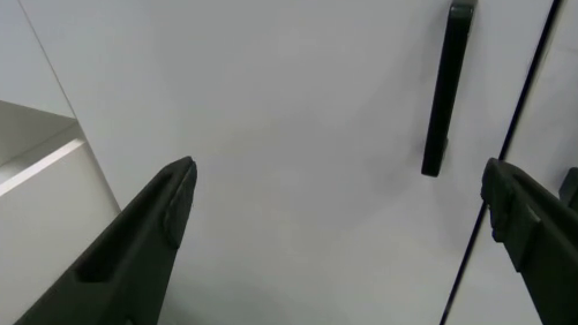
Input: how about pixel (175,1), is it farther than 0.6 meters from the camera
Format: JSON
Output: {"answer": false}
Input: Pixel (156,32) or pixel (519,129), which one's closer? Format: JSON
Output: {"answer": "pixel (519,129)"}
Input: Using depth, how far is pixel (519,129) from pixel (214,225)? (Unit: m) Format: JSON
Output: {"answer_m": 0.303}
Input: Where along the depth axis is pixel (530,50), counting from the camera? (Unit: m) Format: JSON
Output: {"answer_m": 0.188}
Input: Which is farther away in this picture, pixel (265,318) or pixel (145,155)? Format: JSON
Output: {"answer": "pixel (265,318)"}
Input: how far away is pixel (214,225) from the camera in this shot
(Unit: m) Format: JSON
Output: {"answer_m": 0.407}
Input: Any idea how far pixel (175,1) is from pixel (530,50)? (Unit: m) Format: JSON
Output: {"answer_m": 0.224}
